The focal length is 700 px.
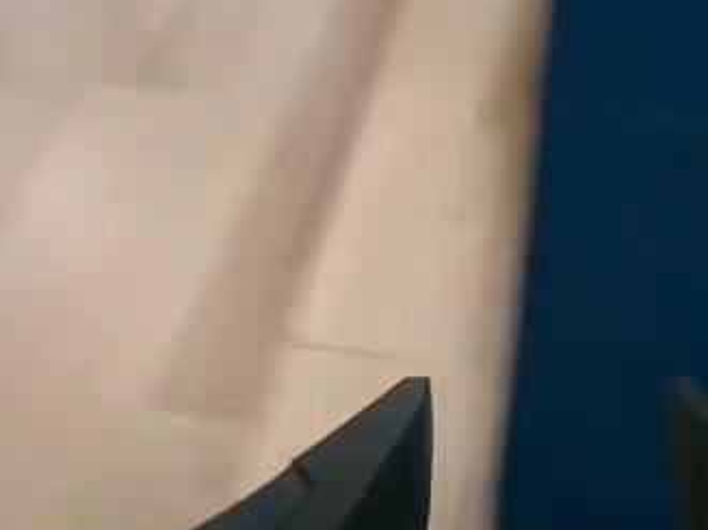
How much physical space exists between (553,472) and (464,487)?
0.063 ft

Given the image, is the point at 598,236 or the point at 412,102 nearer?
the point at 598,236

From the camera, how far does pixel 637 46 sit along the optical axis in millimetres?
204

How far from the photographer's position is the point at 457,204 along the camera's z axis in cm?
18.7

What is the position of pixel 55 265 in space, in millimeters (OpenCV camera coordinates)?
(-78, 0, 205)

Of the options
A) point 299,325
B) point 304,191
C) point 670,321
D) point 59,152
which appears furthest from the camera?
point 59,152

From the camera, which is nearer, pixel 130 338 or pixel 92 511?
pixel 92 511

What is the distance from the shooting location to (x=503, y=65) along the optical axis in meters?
0.212

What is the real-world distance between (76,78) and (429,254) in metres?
0.137

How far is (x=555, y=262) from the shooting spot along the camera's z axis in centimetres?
17.0

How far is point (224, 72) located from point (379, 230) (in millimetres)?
83

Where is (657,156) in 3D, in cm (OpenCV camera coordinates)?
(8.2, -3.0, 18.1)

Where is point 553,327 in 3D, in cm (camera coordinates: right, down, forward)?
(4.7, 1.5, 16.1)

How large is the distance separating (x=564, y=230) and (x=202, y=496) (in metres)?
0.106

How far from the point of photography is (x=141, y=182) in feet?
0.707

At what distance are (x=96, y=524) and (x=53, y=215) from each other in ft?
0.302

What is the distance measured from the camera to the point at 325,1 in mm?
245

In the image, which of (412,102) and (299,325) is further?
(412,102)

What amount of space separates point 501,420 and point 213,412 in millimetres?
67

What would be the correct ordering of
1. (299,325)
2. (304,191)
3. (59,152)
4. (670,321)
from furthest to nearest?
(59,152)
(304,191)
(299,325)
(670,321)

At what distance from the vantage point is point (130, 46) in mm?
250

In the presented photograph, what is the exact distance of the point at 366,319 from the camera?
175mm

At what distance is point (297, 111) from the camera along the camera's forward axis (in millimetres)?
219
